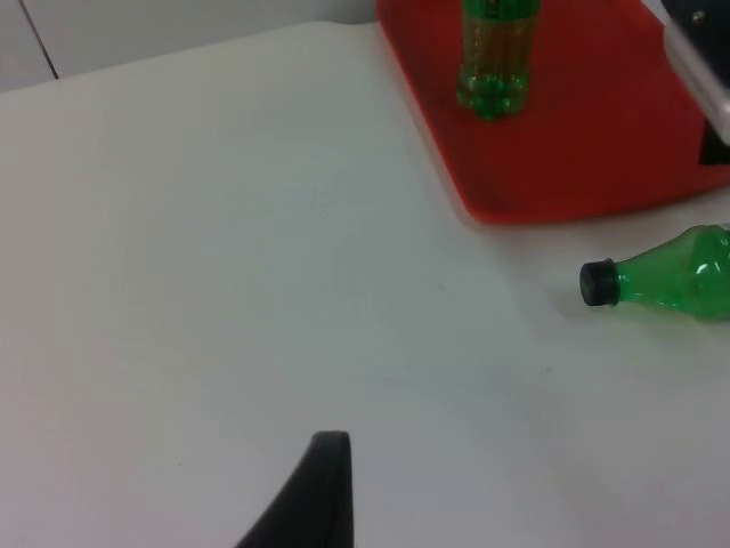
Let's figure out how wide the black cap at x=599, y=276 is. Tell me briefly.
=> Looks like 0.9 in.
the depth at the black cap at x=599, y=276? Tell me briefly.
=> Roughly 17.9 in from the viewpoint.
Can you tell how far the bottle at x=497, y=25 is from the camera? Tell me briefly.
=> Roughly 21.6 in from the viewpoint.
